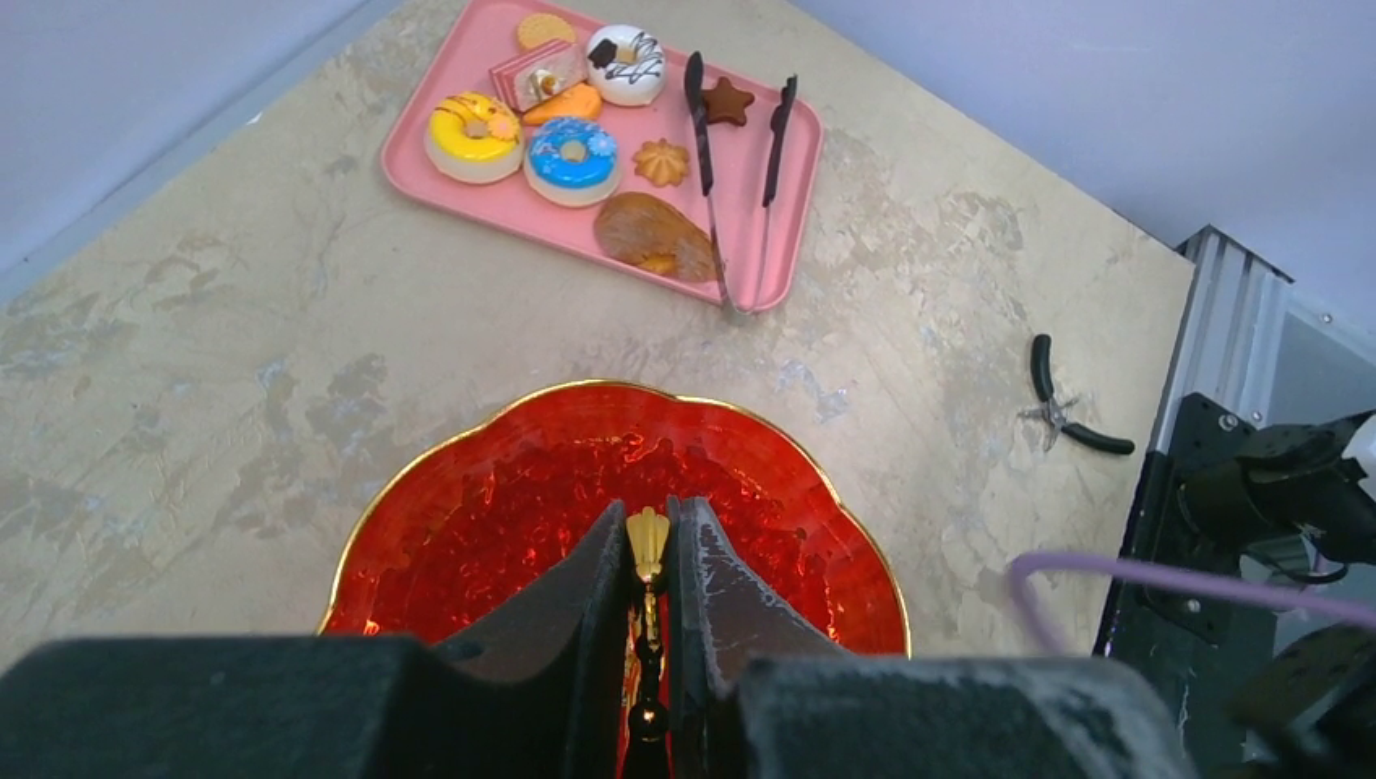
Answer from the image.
Q: If the picture stays fixed, which way must the frame move to put the yellow doughnut near column 474, row 145 in the centre, right or left?
A: Left.
Q: Reading the photo left to right like a line of English text, do you come to the yellow doughnut near column 474, row 145 after or before the photo's centre?
A: Before.
